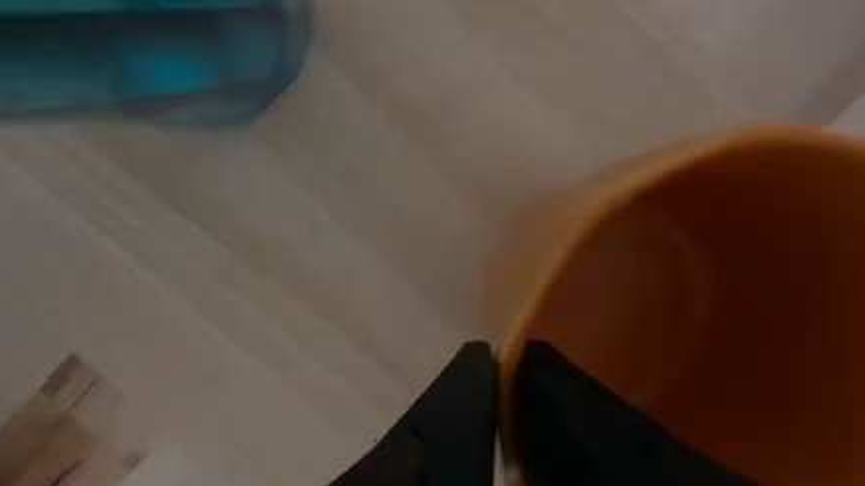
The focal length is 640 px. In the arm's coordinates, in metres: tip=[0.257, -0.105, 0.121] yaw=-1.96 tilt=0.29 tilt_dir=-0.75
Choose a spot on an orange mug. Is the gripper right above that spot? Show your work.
Orange mug: at (772, 278)
Spot straight below the gripper: (448, 306)
Gap right in the image ≈ 0.078 m
Gap up in the image ≈ 0.012 m
Image right, in the arm's axes = (cos(yaw), sin(yaw)) = (cos(-1.96), sin(-1.96)) = (-0.379, -0.925)
Image up, in the arm's axes = (-sin(yaw), cos(yaw)) = (0.925, -0.379)
Move = gap right × image right + gap up × image up = 0.078 × (-0.379, -0.925) + 0.012 × (0.925, -0.379) = (-0.018, -0.077) m
Target = tip + move = (0.257, -0.105) + (-0.018, -0.077) = (0.239, -0.182) m
Length of the move = √((-0.018)² + (-0.077)²) = 0.079 m
Lined up (within 0.02 m)? 0.079 ≥ 0.02, so no
